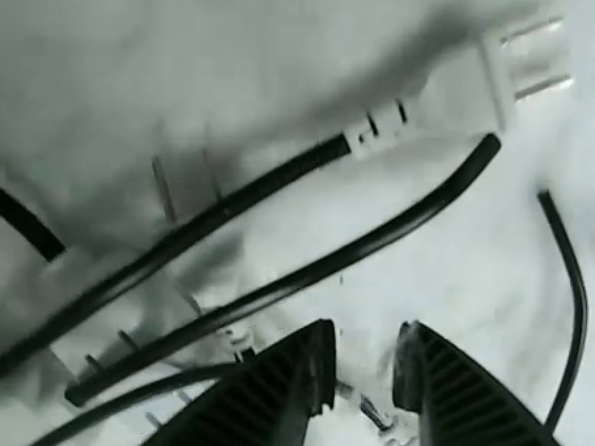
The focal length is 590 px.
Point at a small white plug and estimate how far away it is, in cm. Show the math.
Location: (467, 94)
Endpoints: (355, 155), (563, 45)
Span in the image = sqrt((563 - 355)**2 + (155 - 45)**2) = 235 px
True span ~ 5.4 cm
Depth = focal length * true span / span in the image = 590 * 5.4 / 235 = 13.6 cm
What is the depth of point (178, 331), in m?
0.14
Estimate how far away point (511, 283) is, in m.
0.16
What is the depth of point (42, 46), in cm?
13.7
